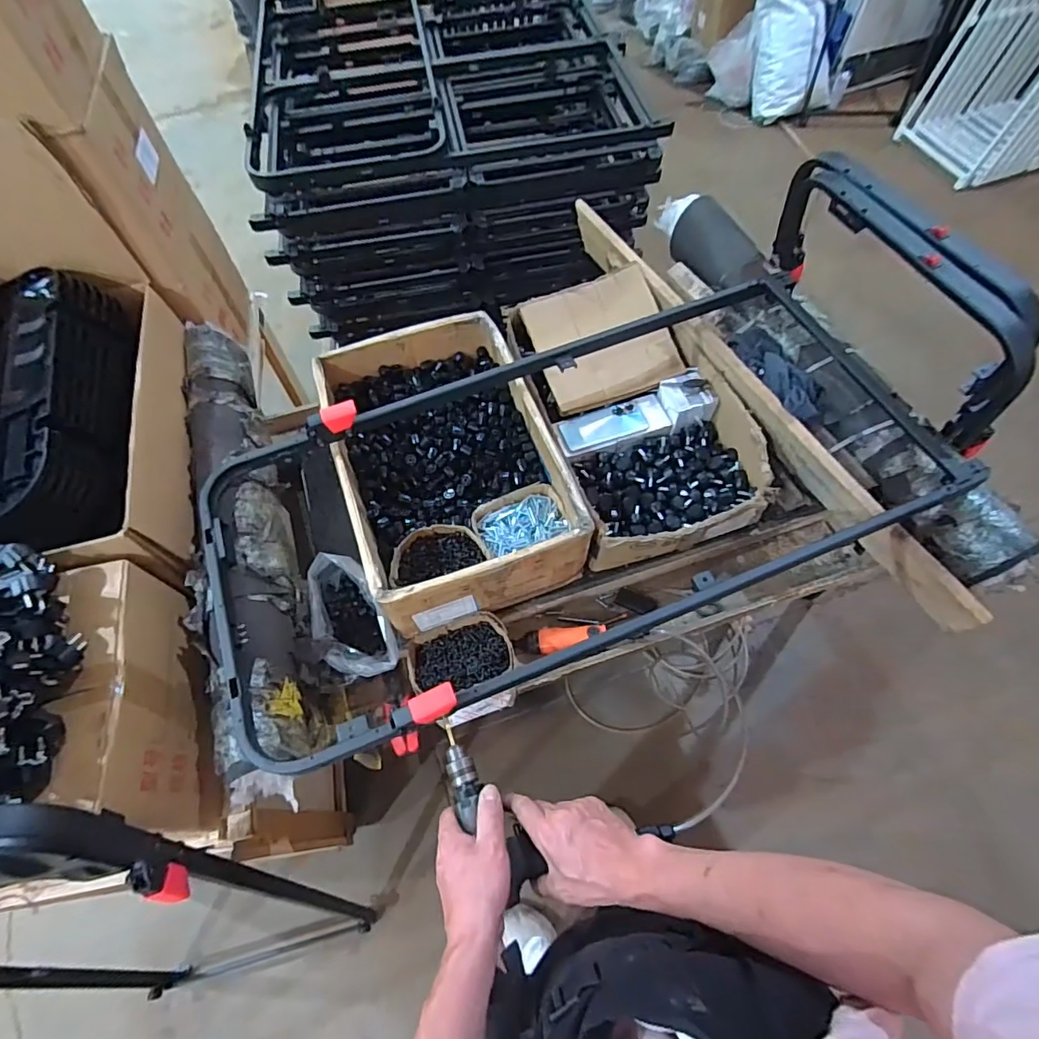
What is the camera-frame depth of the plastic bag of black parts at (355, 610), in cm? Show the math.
Edges: (315, 556), (374, 677)
Actual size across the view ≈ 22.2 cm
Apparent size = √((374 − 315)² + (677 − 556)²) = 135 px
Focal length ≈ 530 px
Distance from the camera = focal length × actual size / apparent size = 530 × 22.2 / 135 = 87.2 cm
